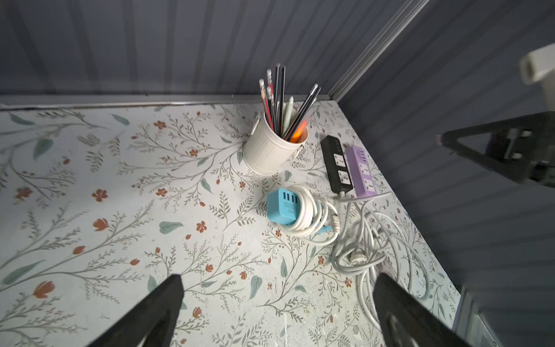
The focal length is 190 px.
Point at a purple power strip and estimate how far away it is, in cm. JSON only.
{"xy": [357, 162], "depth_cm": 56.4}
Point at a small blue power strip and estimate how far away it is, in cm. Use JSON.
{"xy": [282, 200], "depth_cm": 33.2}
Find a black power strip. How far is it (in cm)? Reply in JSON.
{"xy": [334, 158], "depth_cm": 52.1}
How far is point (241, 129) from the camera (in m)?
0.445
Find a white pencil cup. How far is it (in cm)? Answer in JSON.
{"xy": [266, 151], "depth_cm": 35.8}
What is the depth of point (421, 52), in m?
0.551
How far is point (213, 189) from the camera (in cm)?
35.2
